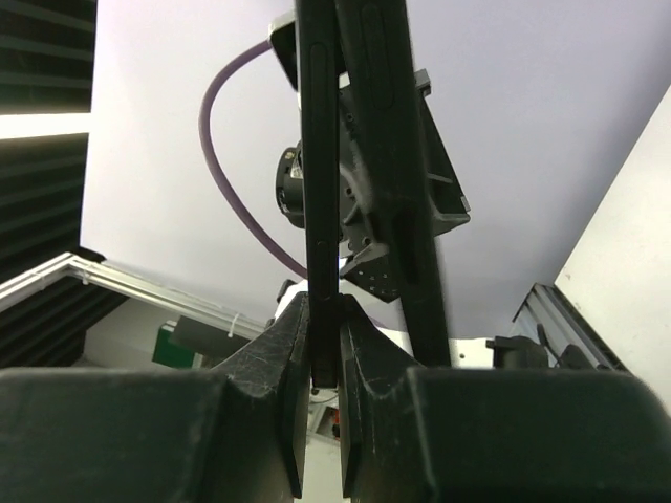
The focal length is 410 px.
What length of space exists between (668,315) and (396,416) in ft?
1.866

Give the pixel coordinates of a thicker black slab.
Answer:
[393,157]

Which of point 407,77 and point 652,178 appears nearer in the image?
point 407,77

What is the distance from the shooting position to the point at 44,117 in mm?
2140

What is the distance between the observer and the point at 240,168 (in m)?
0.777

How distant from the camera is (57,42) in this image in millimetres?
2142

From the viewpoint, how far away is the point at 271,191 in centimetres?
78.2

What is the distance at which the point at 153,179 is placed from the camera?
807 mm

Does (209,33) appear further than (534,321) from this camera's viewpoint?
No

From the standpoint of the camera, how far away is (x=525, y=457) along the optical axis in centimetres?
3.0

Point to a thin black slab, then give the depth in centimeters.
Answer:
[318, 157], 9.4 centimeters

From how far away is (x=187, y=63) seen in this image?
71.8cm

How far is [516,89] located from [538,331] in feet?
1.349

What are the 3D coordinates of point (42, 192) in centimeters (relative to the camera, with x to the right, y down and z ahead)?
(-178.2, -35.4, 250.2)

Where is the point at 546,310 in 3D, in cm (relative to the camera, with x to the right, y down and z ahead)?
(37.1, 10.5, 71.2)

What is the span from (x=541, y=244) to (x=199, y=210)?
65.9 cm

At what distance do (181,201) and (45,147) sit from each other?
220.8 centimetres

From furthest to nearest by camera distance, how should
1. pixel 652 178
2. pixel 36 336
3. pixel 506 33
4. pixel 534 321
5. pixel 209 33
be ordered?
pixel 36 336 > pixel 534 321 > pixel 209 33 > pixel 506 33 > pixel 652 178

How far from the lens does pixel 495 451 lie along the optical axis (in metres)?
0.030
